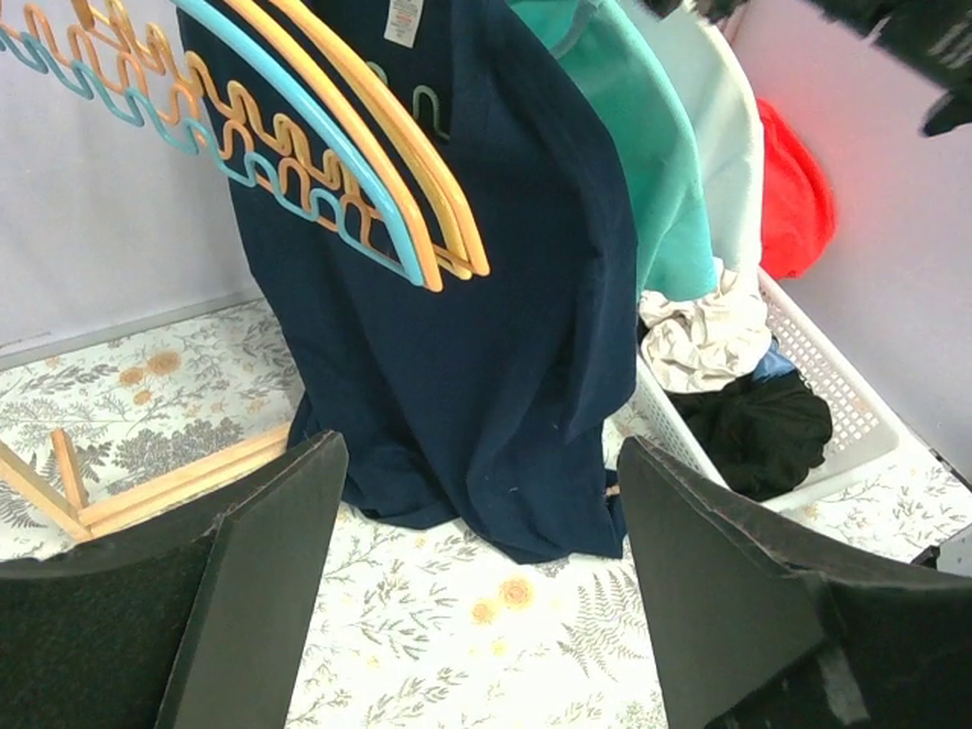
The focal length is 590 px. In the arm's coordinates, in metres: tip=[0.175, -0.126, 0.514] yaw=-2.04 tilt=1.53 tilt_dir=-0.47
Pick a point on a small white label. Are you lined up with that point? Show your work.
Small white label: pixel (406, 29)
Where the gripper would land if it went straight down: (419, 717)
Error right in the picture: about -0.044 m
Error up in the picture: about 0.328 m
Picture right, in the arm's axes = (cos(yaw), sin(yaw)) = (cos(-2.04), sin(-2.04)) = (-0.452, -0.892)
Picture up, in the arm's axes = (-sin(yaw), cos(yaw)) = (0.892, -0.452)
Move = error right * picture right + error up * picture up = -0.044 * (-0.452, -0.892) + 0.328 * (0.892, -0.452) = (0.312, -0.109) m
Target = tip + move = (0.175, -0.126) + (0.312, -0.109) = (0.487, -0.235) m
Length of the move = sqrt(0.312^2 + (-0.109)^2) = 0.330 m
Lined up (within 0.02 m)? 0.330 >= 0.02, so no
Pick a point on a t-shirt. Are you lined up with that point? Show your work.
T-shirt: pixel (471, 394)
Where the gripper would land if it went straight down: (419, 717)
Error right in the picture: about 0.026 m
Error up in the picture: about 0.238 m
Picture right, in the arm's axes = (cos(yaw), sin(yaw)) = (cos(-2.04), sin(-2.04)) = (-0.452, -0.892)
Picture up, in the arm's axes = (-sin(yaw), cos(yaw)) = (0.892, -0.452)
Move = error right * picture right + error up * picture up = 0.026 * (-0.452, -0.892) + 0.238 * (0.892, -0.452) = (0.201, -0.131) m
Target = tip + move = (0.175, -0.126) + (0.201, -0.131) = (0.376, -0.257) m
Length of the move = sqrt(0.201^2 + (-0.131)^2) = 0.240 m
Lined up (within 0.02 m)? 0.240 >= 0.02, so no
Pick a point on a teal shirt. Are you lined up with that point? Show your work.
Teal shirt: pixel (593, 38)
Where the gripper would land if it went straight down: (419, 717)
Error right in the picture: about 0.079 m
Error up in the picture: about 0.343 m
Picture right, in the arm's axes = (cos(yaw), sin(yaw)) = (cos(-2.04), sin(-2.04)) = (-0.452, -0.892)
Picture up, in the arm's axes = (-sin(yaw), cos(yaw)) = (0.892, -0.452)
Move = error right * picture right + error up * picture up = 0.079 * (-0.452, -0.892) + 0.343 * (0.892, -0.452) = (0.270, -0.226) m
Target = tip + move = (0.175, -0.126) + (0.270, -0.226) = (0.445, -0.352) m
Length of the move = sqrt(0.270^2 + (-0.226)^2) = 0.352 m
Lined up (within 0.02 m)? 0.352 >= 0.02, so no
